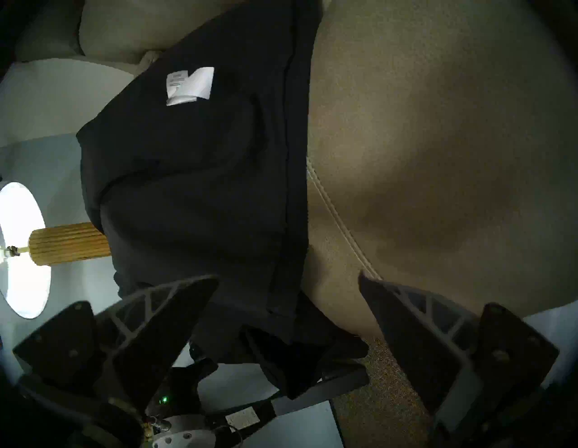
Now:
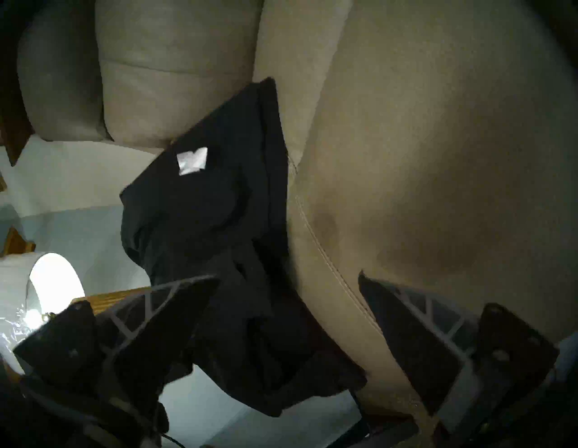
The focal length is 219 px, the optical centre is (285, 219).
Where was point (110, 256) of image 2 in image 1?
[75, 186]
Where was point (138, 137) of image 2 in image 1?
[112, 49]
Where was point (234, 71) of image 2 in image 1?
out of view
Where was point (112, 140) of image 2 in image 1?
[84, 55]
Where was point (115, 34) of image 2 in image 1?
out of view
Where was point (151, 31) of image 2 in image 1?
out of view
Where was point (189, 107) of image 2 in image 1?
[173, 15]
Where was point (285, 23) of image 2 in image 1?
out of view
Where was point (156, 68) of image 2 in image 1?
out of view
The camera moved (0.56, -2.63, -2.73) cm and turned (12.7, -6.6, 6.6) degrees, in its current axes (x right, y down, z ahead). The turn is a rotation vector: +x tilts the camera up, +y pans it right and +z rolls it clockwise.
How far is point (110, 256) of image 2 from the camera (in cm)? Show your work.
Match in image 1: (75, 186)
Lens distortion: too large to triangulate
Estimated depth ≈ 111.9 cm
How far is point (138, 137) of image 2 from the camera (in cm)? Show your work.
Match in image 1: (112, 49)
Lens distortion: too large to triangulate
Estimated depth ≈ 50.9 cm
